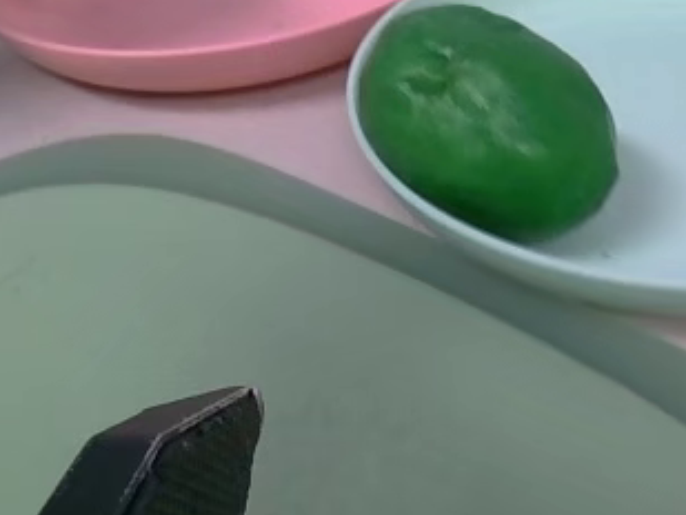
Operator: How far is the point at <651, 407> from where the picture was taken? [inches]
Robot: Its depth is about 7.1 inches.
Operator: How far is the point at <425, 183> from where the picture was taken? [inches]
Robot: Its depth is about 8.5 inches.
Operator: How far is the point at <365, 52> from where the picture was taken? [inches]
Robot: Its depth is about 10.8 inches.
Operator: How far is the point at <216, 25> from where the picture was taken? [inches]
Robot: Its depth is about 14.0 inches.
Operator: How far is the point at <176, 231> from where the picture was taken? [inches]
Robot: Its depth is about 10.2 inches.
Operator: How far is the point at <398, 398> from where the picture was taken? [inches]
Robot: Its depth is about 7.9 inches.
